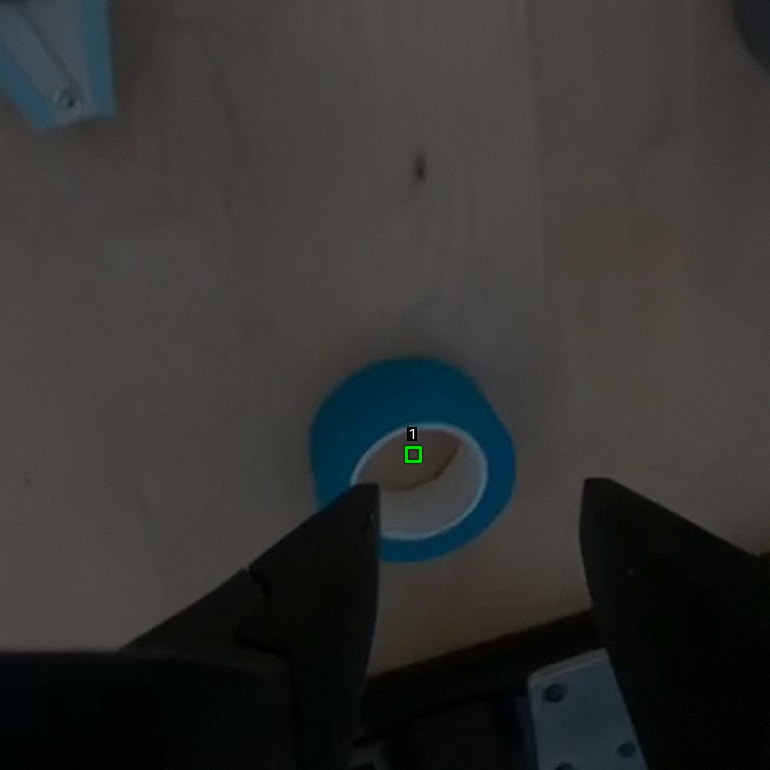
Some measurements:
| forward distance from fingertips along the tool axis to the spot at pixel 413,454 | 4.5 inches |
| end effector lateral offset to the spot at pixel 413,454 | left: 0.4 inches |
